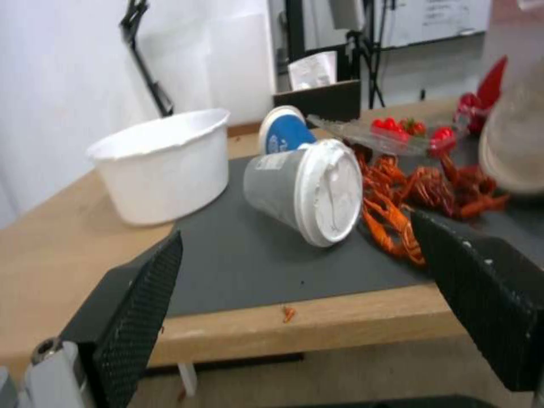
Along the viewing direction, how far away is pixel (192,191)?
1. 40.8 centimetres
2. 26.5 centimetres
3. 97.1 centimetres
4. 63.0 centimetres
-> 1.
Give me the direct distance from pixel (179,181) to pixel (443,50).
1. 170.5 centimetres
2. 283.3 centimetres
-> 2.
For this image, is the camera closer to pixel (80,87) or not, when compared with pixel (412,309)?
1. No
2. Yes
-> 1.
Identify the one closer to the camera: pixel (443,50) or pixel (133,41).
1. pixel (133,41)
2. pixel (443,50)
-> 1.
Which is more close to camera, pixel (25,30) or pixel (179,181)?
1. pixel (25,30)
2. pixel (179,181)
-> 2.
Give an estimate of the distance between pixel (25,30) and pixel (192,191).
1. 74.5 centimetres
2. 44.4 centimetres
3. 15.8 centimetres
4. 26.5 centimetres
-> 1.
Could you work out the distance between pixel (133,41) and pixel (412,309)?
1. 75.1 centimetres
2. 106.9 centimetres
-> 1.
